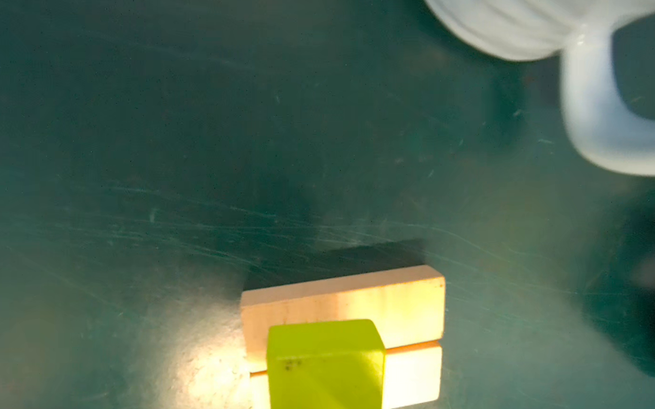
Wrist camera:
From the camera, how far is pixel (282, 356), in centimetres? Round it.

around 7 cm

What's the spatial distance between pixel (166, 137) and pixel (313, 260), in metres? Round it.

around 0.06 m

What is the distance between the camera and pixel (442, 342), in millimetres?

around 136 mm

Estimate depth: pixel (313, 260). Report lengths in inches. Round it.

around 5 in

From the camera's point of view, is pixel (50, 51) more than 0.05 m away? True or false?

true

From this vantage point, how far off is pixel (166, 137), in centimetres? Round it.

around 11 cm

